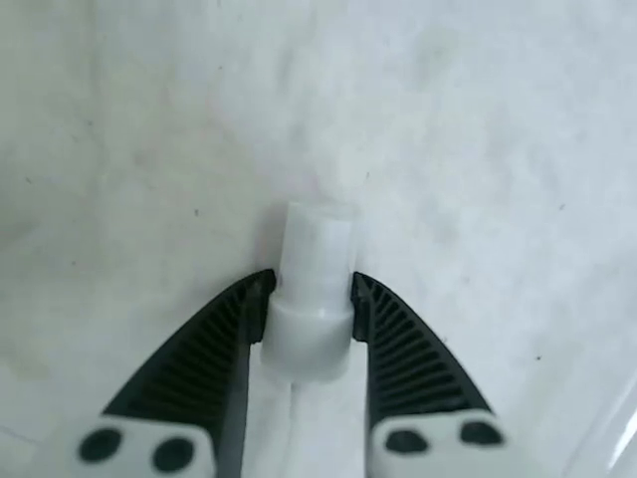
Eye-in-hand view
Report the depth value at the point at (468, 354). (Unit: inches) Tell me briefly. Roughly 5.9 inches from the viewpoint.
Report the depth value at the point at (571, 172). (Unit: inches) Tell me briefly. Roughly 5.2 inches from the viewpoint.
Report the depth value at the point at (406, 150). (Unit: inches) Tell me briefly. Roughly 5.0 inches from the viewpoint.
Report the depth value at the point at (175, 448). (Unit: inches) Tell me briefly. Roughly 2.8 inches from the viewpoint.
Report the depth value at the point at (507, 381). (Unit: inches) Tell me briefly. Roughly 5.9 inches from the viewpoint.
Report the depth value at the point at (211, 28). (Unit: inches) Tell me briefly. Roughly 4.5 inches from the viewpoint.
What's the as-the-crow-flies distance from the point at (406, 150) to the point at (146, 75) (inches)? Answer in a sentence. The distance is about 2.9 inches.
